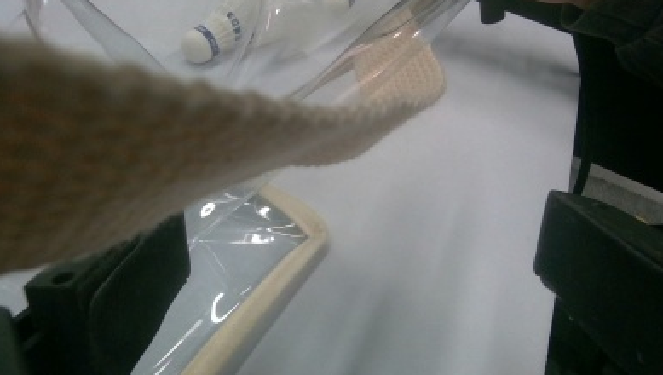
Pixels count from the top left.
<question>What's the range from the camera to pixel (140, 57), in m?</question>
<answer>0.269 meters</answer>
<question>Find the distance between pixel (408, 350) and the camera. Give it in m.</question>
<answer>0.154 meters</answer>
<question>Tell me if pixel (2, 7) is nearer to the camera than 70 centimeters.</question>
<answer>Yes</answer>
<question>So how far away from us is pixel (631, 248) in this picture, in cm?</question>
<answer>6.6 centimeters</answer>
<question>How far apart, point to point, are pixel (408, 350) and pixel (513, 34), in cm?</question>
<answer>46.5 centimeters</answer>
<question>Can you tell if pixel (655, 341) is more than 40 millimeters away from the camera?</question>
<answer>Yes</answer>
